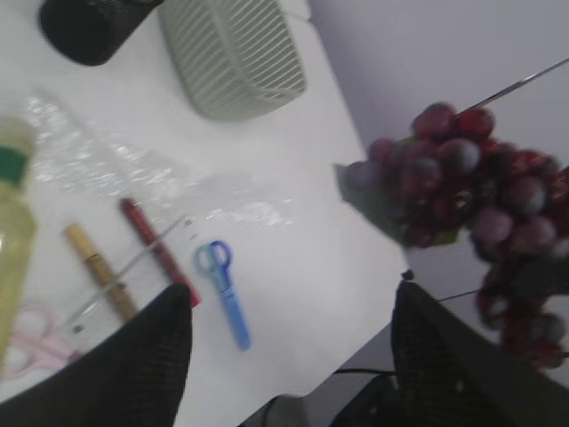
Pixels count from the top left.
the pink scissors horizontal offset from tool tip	7 in left.
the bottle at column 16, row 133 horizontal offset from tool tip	8 in left.
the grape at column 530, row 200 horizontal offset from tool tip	4 in right.
